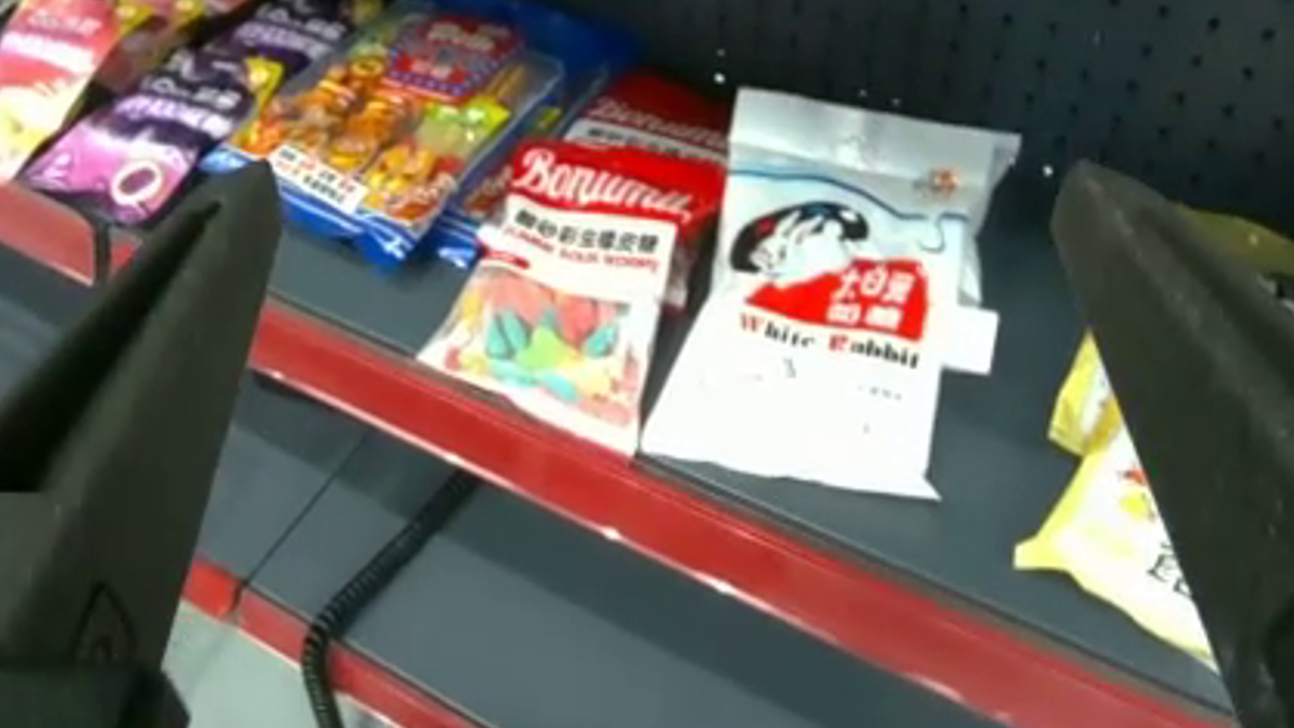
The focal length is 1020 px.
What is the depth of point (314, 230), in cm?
60.3
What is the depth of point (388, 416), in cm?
55.8
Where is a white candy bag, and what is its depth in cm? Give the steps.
Position in the image: (840, 320)
Opposite edges: (715, 272), (995, 325)
Apparent span = sqrt((995 - 715)**2 + (325 - 272)**2) = 285 px
Physical span ~ 14.1 cm
Depth = focal length * physical span / apparent span = 1020 * 14.1 / 285 = 50.5 cm
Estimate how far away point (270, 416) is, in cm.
99.3
